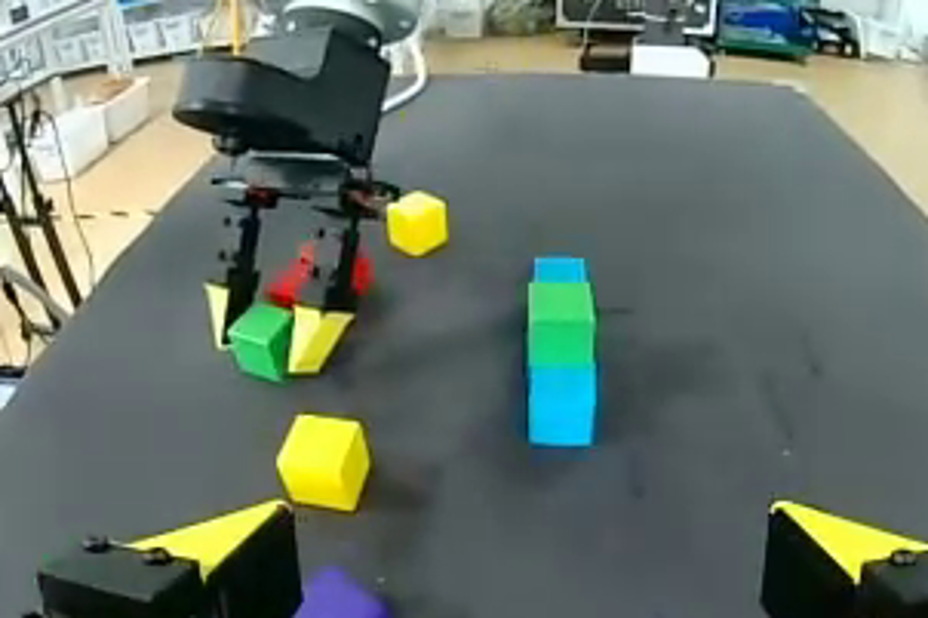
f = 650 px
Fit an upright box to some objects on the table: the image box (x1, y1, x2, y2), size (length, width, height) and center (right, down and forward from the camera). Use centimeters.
- yellow cube: [277, 415, 369, 513]; [3.4, 3.1, 3.0]; [-6.3, 7.1, 28.3] cm
- blue cube: [529, 366, 596, 449]; [3.0, 1.6, 3.2]; [4.5, 4.9, 30.0] cm

